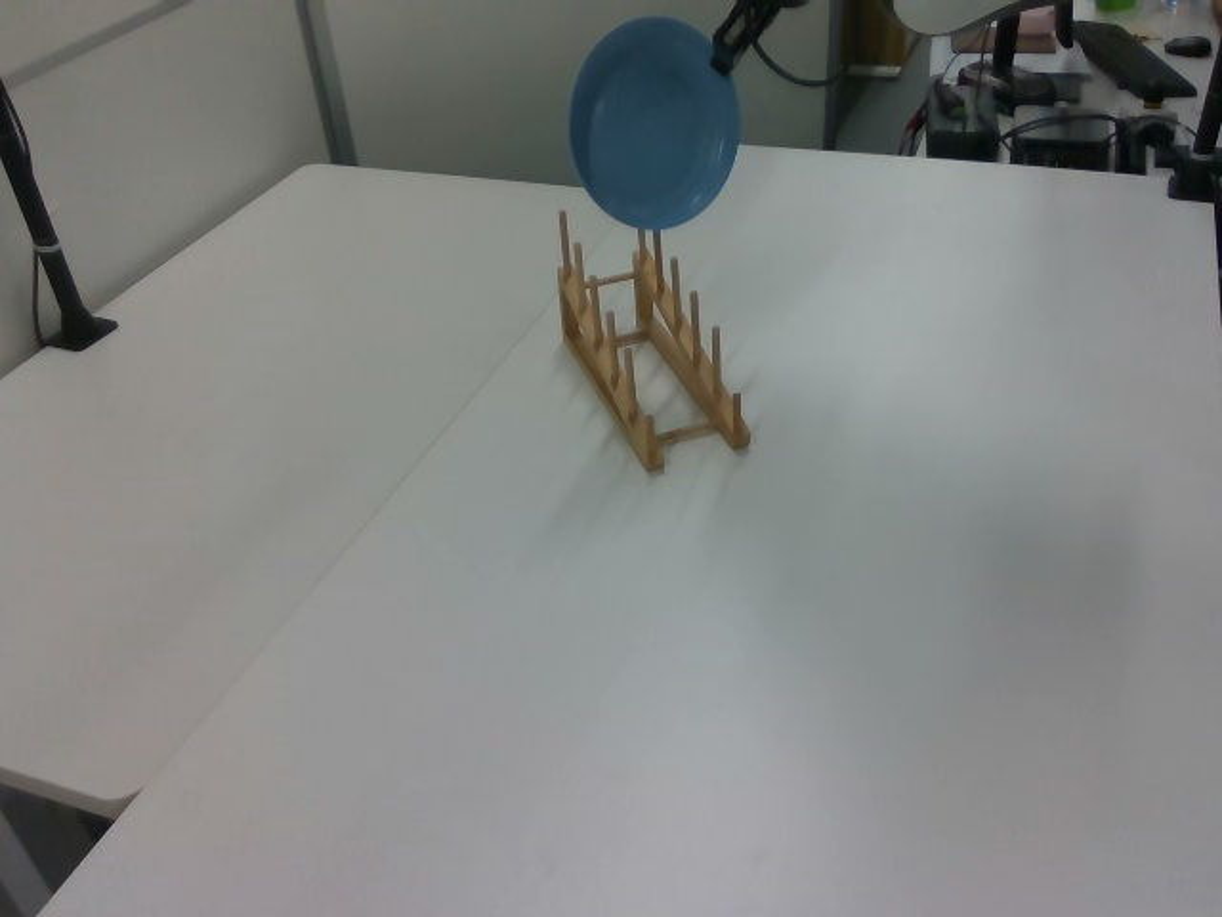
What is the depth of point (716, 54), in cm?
114.8
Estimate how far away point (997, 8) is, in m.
0.875
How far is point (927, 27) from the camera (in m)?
0.896
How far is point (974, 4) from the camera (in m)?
0.870
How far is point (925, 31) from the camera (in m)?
0.902
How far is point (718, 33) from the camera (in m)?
1.057
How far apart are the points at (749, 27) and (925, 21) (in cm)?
21.9
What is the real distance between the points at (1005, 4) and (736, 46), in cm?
26.2
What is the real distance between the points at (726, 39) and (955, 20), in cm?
24.0
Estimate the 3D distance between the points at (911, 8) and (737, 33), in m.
0.212
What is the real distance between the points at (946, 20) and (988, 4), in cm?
3.1
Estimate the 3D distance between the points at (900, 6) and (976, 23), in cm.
6.1
